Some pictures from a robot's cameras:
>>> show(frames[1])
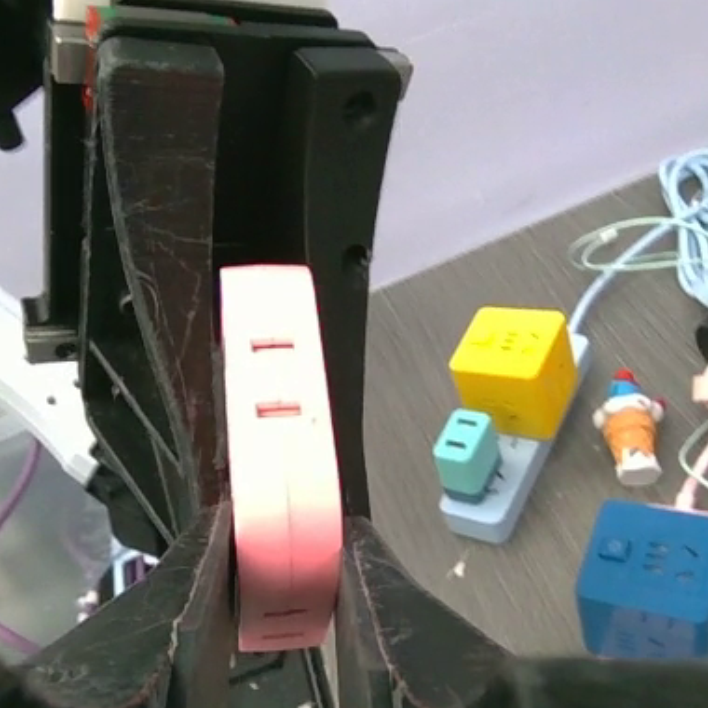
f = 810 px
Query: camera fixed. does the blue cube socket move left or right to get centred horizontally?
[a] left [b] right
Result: [a] left
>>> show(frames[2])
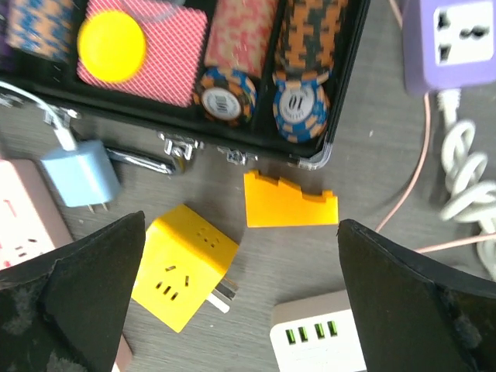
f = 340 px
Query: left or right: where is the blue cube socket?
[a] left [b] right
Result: [a] left
